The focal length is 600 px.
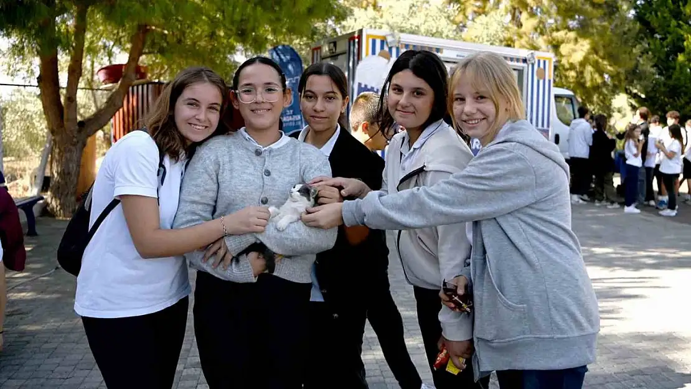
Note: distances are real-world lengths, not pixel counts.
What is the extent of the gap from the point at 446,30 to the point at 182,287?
2165 cm

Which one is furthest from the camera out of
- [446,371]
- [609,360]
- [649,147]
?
[649,147]

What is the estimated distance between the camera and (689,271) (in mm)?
7617

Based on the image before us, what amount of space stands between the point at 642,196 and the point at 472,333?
1341cm

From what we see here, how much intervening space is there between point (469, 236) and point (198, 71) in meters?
1.28

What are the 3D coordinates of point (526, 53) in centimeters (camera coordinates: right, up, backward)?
(384, 300, -1277)

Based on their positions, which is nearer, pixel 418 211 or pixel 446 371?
pixel 418 211

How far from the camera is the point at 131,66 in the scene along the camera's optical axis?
36.8 ft

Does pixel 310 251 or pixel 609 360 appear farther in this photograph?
pixel 609 360

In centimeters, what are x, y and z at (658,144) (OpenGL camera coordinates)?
(655, 104, -1256)

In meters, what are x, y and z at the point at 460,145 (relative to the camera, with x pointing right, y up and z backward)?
(0.50, 0.21, -2.59)

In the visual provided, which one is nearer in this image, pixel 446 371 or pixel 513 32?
pixel 446 371

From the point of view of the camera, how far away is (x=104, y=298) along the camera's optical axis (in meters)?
2.27

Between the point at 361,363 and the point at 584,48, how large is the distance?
21.8m

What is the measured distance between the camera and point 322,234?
2.37 m

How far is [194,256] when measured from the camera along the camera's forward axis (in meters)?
2.39

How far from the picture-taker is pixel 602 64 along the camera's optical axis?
22766 millimetres

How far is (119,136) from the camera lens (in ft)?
52.1

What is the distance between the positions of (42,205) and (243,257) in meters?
10.4

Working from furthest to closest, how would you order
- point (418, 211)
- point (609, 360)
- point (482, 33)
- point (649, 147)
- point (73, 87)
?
point (482, 33), point (649, 147), point (73, 87), point (609, 360), point (418, 211)

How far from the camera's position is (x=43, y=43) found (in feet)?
23.4

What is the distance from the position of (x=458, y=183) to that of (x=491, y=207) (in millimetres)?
149

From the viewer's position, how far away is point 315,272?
3.03 meters
